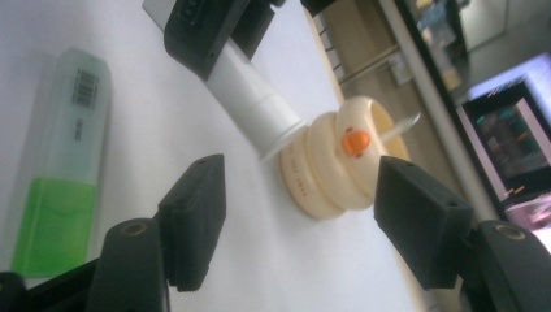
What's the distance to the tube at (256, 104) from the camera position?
11.1 cm
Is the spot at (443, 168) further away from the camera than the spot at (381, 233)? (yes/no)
Yes
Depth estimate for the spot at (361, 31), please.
162.3 cm
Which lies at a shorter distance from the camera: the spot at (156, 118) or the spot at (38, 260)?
The spot at (38, 260)
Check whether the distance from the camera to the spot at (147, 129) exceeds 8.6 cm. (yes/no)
Yes
